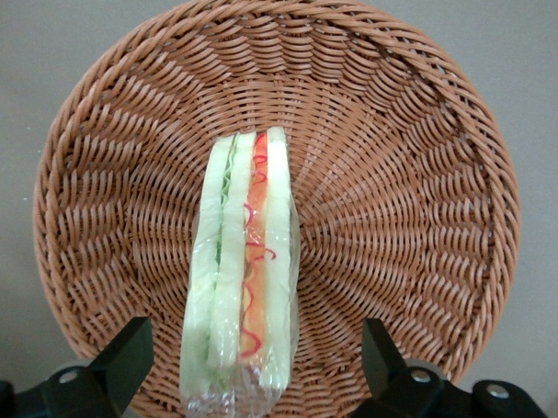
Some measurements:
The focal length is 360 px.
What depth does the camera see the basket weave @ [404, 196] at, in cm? 24.7
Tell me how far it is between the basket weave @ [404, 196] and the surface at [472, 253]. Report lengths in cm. 5.7
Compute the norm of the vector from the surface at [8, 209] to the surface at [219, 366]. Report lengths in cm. 22.9
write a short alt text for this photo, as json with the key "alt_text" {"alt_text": "a plastic-wrapped sandwich lying in a round brown wicker basket, with black gripper fingers at the bottom edge"}
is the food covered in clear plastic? yes, it's wrapped in clear plastic.
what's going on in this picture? a robot gripper is held above a round woven basket with a wrapped sandwich in it, all on a plain grey surface.
